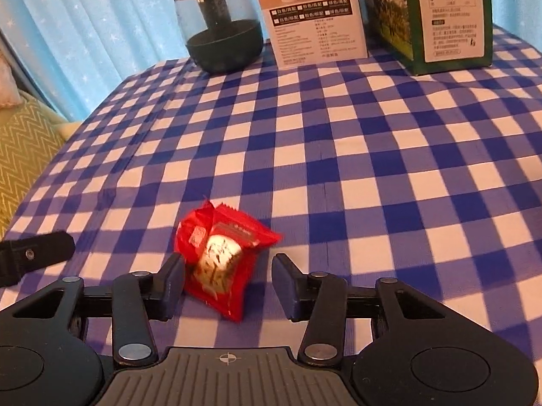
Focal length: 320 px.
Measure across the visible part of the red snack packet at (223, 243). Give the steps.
Actual size ≈ 6.3 cm
Opposite edges: (197, 298), (239, 211)
Size in the image = √((239 − 197)² + (298 − 211)²) = 97 px
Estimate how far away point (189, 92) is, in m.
0.472
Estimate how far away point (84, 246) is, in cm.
28.4
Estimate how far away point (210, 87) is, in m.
0.463
